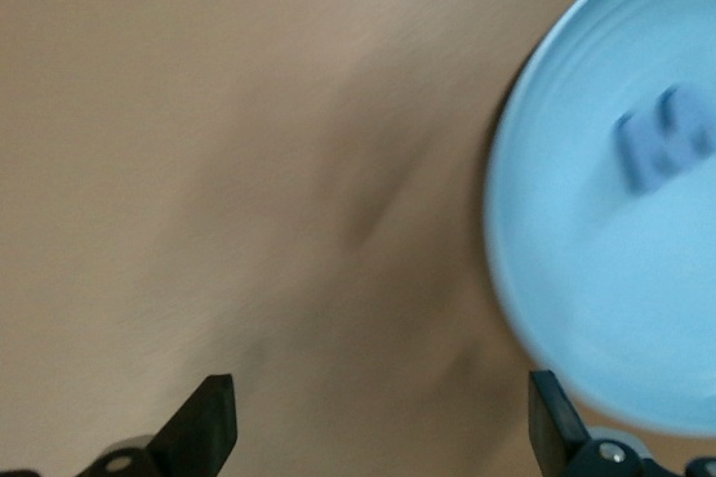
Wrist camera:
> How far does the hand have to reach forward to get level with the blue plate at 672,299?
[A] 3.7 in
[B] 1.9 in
B
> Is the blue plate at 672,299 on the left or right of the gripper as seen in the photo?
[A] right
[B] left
A
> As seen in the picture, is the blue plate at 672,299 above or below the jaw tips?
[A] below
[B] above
B
